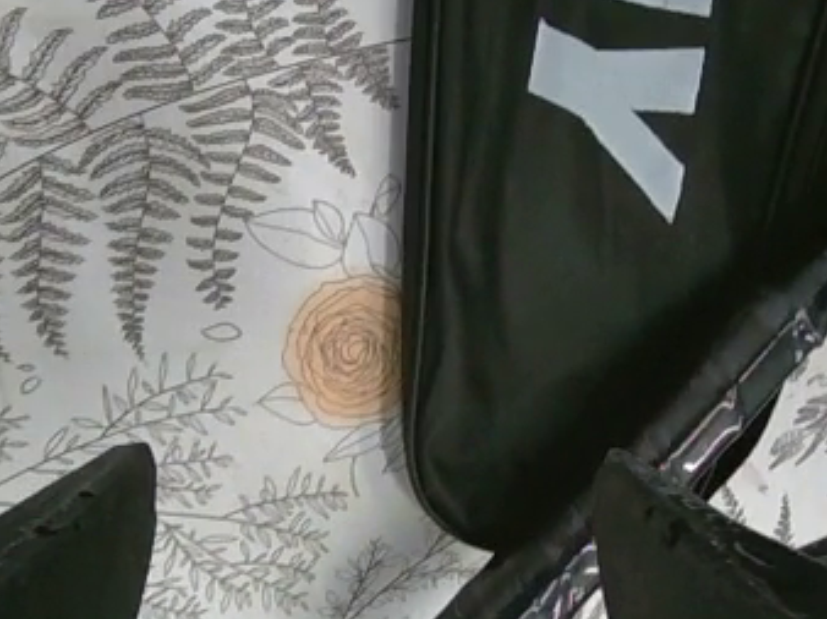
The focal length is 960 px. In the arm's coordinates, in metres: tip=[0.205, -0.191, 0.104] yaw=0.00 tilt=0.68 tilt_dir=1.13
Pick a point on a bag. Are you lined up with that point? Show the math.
Bag: at (661, 28)
Going straight down, the gripper lands at: (245, 332)
Gap right in the image ≈ 0.106 m
Gap up in the image ≈ 0.075 m
Image right, in the arm's axes = (cos(yaw), sin(yaw)) = (cos(0.00), sin(0.00)) = (1.000, 0.000)
Image up, in the arm's axes = (-sin(yaw), cos(yaw)) = (0.000, 1.000)
Move = gap right · image right + gap up · image up = 0.106 · (1.000, 0.000) + 0.075 · (0.000, 1.000) = (0.106, 0.075) m
Target = tip + move = (0.205, -0.191) + (0.106, 0.075) = (0.311, -0.116) m
Length of the move = √(0.106² + 0.075²) = 0.130 m
Lined up (within 0.02 m)? 0.130 ≥ 0.02, so no
